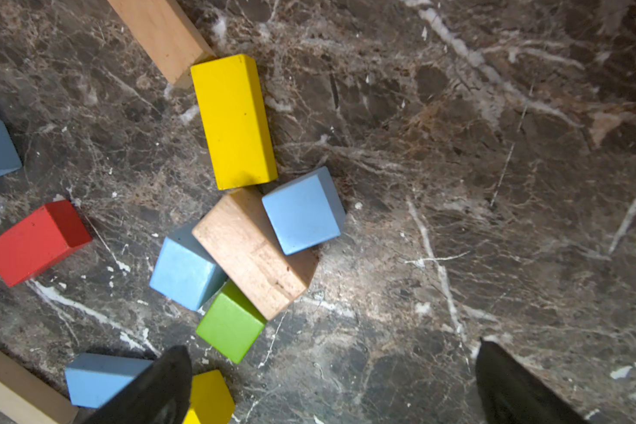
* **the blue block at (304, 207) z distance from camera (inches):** 5.4
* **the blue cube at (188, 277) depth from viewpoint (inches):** 6.0
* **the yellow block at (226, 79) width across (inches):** 1.3
